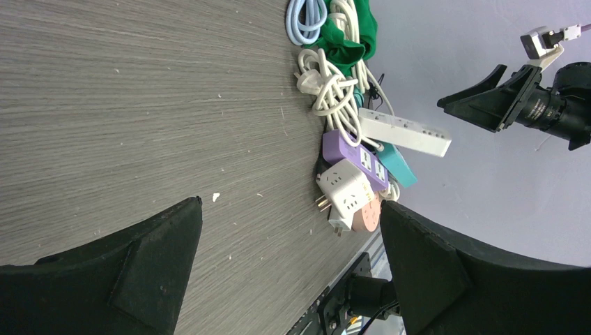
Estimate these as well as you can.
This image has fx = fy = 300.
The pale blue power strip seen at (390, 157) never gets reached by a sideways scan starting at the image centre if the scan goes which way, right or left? left
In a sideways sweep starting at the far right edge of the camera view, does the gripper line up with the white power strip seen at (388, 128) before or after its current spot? before
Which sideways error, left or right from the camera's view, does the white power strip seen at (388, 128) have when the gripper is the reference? right
